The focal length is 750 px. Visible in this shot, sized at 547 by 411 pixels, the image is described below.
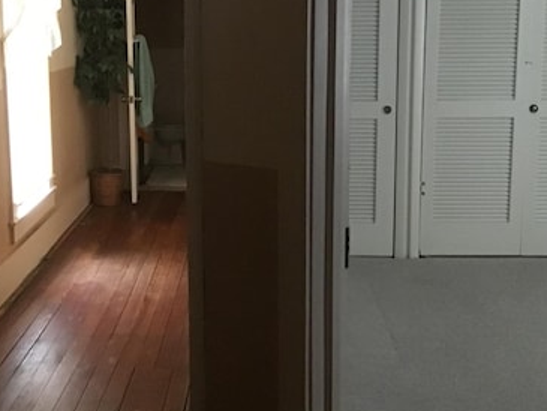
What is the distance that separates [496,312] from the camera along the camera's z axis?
13.0 ft

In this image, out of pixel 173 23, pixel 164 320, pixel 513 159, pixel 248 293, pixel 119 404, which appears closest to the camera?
pixel 248 293

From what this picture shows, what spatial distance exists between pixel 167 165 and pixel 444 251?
3.35 meters

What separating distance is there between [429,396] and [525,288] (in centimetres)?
155

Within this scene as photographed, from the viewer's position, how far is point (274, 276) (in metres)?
1.87

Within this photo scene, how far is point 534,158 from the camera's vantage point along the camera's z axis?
480 centimetres

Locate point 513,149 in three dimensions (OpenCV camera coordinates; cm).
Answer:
(151, -36, 479)

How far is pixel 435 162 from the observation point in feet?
15.8

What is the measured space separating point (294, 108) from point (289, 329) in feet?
1.78

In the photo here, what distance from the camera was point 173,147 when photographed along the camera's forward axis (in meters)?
7.41

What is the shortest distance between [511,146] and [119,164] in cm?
318

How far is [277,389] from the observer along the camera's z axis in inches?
75.5

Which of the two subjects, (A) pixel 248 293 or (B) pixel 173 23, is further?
(B) pixel 173 23

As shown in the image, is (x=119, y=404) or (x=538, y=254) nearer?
(x=119, y=404)

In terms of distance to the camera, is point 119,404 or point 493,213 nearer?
point 119,404

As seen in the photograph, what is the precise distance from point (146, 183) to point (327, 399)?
4900mm

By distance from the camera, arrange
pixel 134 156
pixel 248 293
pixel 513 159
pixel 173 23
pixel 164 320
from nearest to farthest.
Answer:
pixel 248 293
pixel 164 320
pixel 513 159
pixel 134 156
pixel 173 23

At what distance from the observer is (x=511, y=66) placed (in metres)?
4.69

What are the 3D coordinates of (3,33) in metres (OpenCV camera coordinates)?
(-1.36, -0.86, 3.66)

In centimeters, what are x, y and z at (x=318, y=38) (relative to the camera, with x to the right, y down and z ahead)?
(10, -38, 170)

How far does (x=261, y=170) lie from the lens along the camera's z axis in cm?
184

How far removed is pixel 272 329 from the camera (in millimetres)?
1900

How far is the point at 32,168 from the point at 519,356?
2.78m
